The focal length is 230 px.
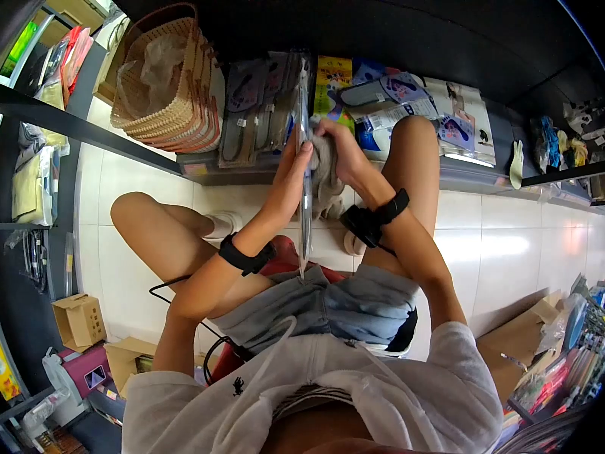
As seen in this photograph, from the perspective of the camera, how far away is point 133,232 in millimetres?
307

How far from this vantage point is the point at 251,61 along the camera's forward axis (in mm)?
513

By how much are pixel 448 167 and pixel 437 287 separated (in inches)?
18.27

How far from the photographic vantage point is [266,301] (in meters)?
0.38

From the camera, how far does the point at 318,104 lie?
1.657 feet

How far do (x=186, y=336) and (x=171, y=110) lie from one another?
36.3 cm

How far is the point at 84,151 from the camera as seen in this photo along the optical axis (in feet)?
2.61

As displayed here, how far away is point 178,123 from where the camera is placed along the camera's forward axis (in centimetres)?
36.6

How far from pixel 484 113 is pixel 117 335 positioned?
5.965 ft

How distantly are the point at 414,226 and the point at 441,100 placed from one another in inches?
19.48

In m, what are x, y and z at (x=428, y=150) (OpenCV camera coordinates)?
(0.215, -0.126, 0.336)

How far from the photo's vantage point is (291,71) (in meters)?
0.48

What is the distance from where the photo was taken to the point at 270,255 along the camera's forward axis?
1.174 feet

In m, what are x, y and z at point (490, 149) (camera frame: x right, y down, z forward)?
(0.600, -0.235, 0.524)

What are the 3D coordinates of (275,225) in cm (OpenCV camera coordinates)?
(-3.4, -0.2, 29.5)

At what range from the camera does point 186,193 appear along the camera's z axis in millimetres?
843

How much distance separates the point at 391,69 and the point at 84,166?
145.0cm
